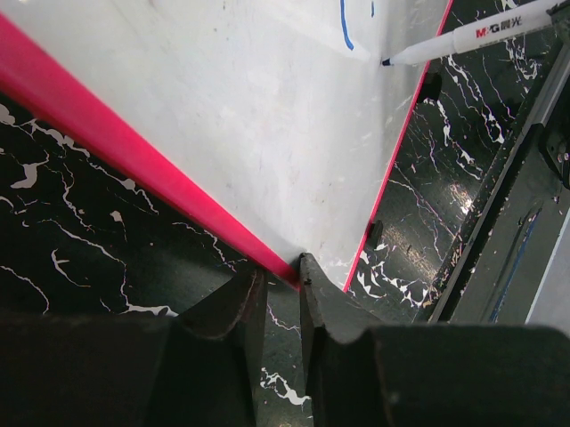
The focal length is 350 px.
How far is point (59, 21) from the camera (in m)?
0.044
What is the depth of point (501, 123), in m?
0.393
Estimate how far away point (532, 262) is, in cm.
41.8
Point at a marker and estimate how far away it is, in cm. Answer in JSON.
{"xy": [529, 18], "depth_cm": 12.5}
